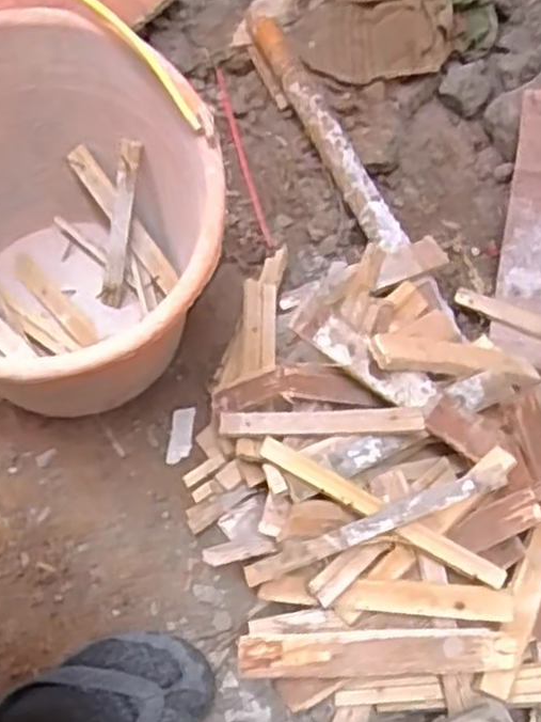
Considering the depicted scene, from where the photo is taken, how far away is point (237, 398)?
26.65 inches

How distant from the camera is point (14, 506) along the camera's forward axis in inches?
29.33

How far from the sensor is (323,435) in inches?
25.75

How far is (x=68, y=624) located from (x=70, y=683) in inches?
3.03

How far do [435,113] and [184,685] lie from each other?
0.701 meters

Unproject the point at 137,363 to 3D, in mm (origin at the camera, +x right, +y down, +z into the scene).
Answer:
(-130, 7, 793)

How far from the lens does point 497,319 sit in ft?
2.775

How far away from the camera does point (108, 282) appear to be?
80.8cm

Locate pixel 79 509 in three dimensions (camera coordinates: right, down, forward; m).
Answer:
(-0.176, 0.139, 0.735)

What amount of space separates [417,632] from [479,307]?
365 millimetres

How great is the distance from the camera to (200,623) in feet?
2.267

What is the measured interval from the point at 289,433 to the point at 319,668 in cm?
18.5

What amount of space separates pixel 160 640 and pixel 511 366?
1.308ft

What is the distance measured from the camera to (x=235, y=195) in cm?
92.9

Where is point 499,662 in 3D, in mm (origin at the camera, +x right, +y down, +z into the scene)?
(179, 237, 619)

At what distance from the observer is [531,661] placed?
25.98 inches

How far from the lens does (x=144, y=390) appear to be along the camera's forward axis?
31.39 inches
